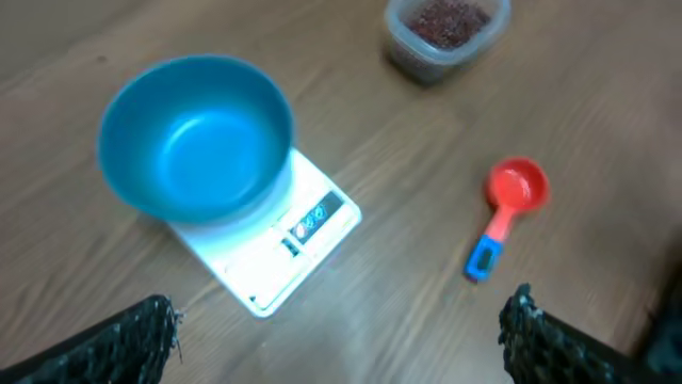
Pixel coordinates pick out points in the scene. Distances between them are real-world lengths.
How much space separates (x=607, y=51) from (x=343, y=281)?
541 millimetres

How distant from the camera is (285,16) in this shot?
497 millimetres

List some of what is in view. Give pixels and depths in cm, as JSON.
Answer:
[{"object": "bowl", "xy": [197, 136], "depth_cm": 37.0}, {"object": "scoop", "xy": [512, 197], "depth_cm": 40.9}]

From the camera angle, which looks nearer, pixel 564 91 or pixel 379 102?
pixel 379 102

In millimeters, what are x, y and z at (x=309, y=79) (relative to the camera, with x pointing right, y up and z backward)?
(-44, 151, -460)

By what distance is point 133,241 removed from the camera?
365 mm

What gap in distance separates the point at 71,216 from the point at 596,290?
23.21 inches

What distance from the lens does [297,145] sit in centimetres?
42.4

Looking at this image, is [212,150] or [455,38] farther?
[455,38]

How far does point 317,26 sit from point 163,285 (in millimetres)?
392

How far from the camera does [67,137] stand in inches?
15.79

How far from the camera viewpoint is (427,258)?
1.272ft

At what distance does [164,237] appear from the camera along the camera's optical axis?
370mm

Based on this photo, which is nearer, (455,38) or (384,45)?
(455,38)

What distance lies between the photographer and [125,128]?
1.043 ft

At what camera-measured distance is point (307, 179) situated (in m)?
0.384

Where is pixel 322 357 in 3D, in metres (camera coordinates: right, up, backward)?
(-0.020, -0.163, -0.342)

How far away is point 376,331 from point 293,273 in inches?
4.10
